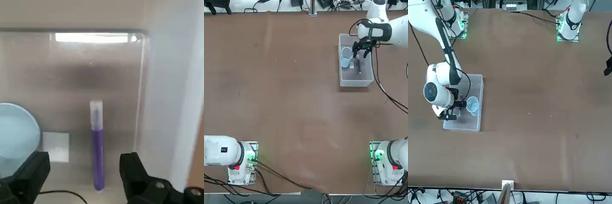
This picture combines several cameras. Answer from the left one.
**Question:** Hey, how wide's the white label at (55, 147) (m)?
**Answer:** Around 0.037 metres across.

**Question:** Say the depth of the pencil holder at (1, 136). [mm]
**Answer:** I'd say 227 millimetres.

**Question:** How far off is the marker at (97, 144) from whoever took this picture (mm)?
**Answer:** Somewhere near 225 millimetres.

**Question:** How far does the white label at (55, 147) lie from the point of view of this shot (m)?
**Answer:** The depth is 0.229 metres.

